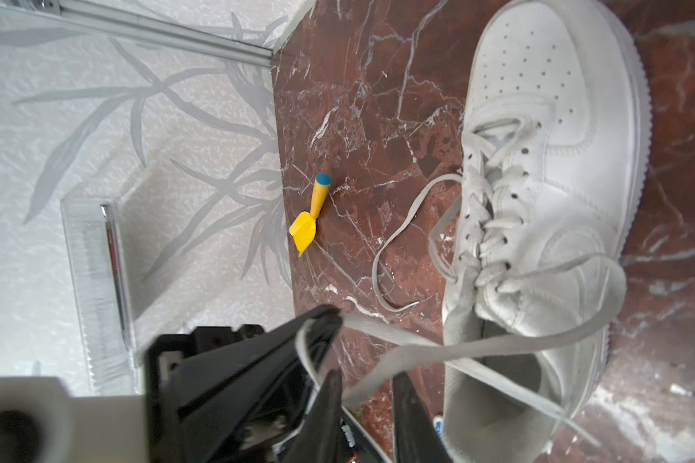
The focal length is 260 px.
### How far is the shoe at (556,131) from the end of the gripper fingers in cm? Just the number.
16.1

